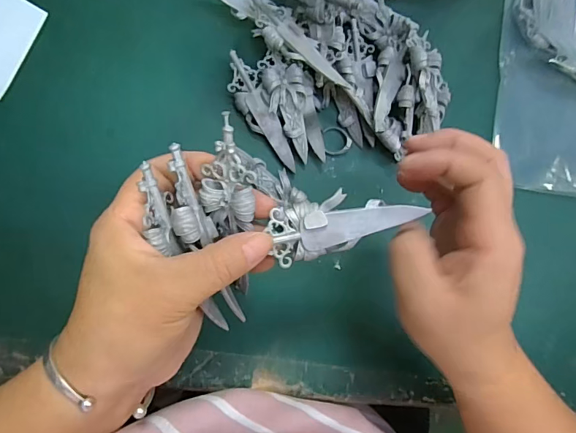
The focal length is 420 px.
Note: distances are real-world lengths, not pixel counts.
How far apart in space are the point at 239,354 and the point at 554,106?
1.120ft

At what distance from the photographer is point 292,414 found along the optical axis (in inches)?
11.53

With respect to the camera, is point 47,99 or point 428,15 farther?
point 428,15

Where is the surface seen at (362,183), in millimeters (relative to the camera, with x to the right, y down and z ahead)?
(60, -27, 339)

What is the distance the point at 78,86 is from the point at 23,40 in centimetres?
4.8

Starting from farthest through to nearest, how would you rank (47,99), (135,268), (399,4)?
1. (399,4)
2. (47,99)
3. (135,268)

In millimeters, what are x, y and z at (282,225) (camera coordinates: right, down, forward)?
(-3, 5, 218)

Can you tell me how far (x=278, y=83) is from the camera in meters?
0.311

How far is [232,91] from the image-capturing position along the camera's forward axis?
317 mm

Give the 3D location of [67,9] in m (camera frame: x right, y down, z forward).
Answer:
(-0.163, -0.152, 0.312)

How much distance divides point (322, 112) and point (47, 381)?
25.7 centimetres

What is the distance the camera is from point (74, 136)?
0.305 meters

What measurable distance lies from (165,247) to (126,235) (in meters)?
0.018

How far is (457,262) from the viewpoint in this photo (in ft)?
0.698

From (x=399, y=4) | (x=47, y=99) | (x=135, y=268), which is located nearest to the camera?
(x=135, y=268)

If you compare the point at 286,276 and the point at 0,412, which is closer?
the point at 0,412

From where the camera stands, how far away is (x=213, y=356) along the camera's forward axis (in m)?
0.304

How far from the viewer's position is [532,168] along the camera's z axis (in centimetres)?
35.7

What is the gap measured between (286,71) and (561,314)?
12.06 inches

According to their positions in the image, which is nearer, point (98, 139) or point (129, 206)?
point (129, 206)

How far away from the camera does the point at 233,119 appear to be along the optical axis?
32.2cm

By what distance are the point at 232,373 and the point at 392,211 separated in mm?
172

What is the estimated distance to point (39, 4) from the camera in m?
0.306
